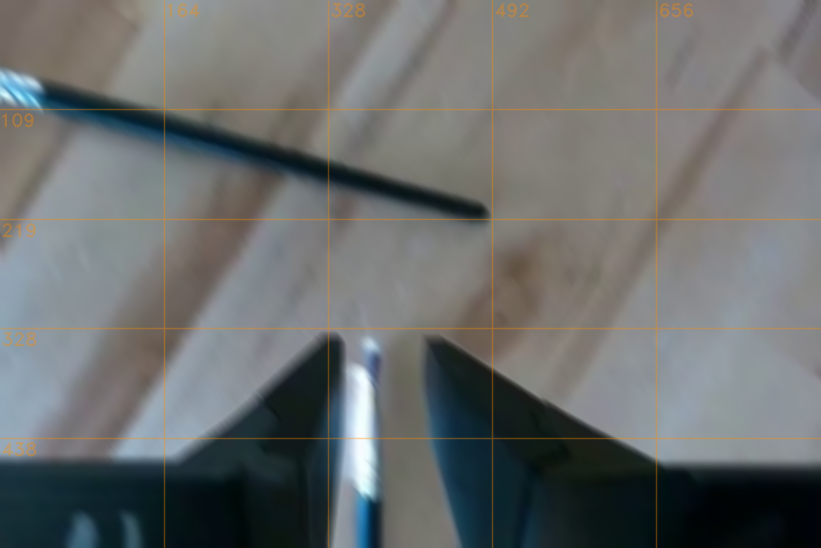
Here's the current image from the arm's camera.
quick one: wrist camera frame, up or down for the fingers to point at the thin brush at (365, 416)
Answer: down
